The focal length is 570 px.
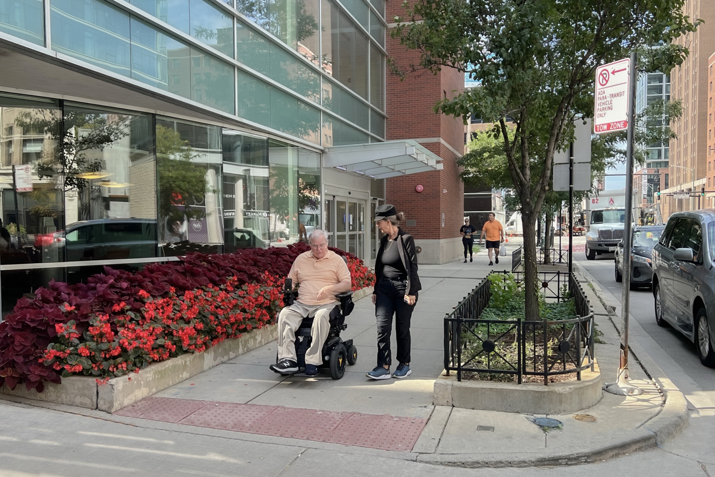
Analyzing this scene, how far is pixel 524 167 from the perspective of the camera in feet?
23.2

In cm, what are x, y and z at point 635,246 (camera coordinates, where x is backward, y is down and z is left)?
(-1455, 21, -707)

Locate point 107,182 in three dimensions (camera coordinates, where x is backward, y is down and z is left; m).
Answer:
(-8.85, -0.86, 3.85)

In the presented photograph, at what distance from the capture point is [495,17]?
6.95 meters

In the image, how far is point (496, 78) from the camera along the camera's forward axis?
6.48 metres

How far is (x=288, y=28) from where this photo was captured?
1287 centimetres

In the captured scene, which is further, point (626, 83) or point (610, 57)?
point (610, 57)

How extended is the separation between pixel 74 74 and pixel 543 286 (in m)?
7.33

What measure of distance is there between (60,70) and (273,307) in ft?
13.2

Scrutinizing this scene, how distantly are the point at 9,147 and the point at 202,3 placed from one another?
164 inches

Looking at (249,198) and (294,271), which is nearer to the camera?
(294,271)

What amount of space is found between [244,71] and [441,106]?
536 centimetres

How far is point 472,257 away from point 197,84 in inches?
635

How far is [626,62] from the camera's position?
5445mm

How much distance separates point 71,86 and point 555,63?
21.7ft

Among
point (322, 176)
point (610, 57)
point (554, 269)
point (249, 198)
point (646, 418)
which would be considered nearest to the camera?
point (646, 418)

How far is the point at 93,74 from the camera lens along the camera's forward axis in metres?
7.41

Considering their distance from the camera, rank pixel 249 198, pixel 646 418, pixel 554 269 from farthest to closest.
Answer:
pixel 554 269 > pixel 249 198 > pixel 646 418

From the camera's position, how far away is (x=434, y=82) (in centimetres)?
2006

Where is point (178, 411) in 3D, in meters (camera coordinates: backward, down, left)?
(-5.02, 1.52, 1.56)

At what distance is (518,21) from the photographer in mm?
6324

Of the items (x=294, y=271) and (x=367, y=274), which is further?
(x=367, y=274)

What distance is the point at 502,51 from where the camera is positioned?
638cm
